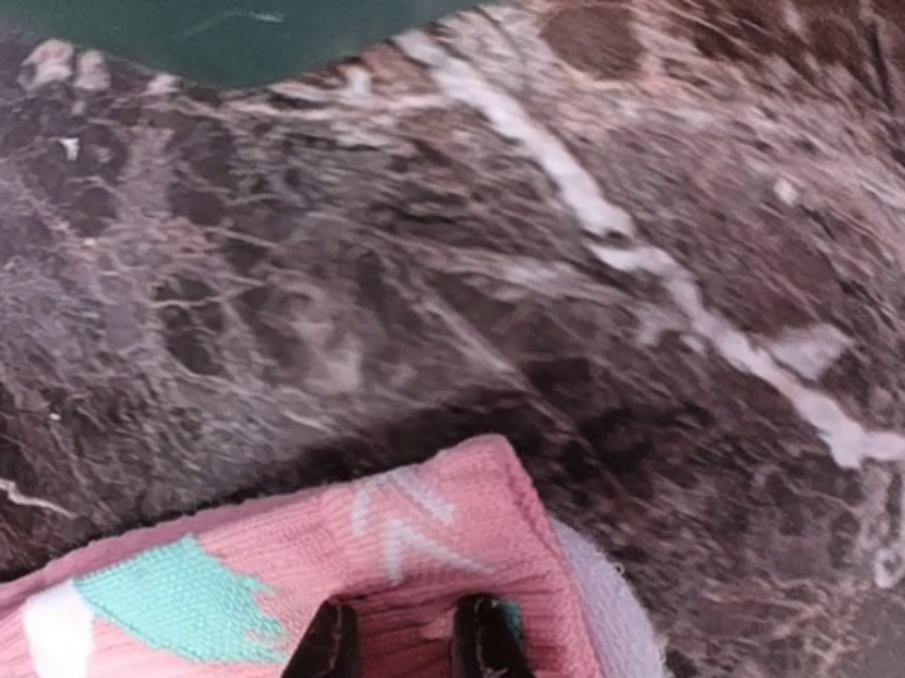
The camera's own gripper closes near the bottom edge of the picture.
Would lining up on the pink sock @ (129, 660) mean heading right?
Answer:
No.
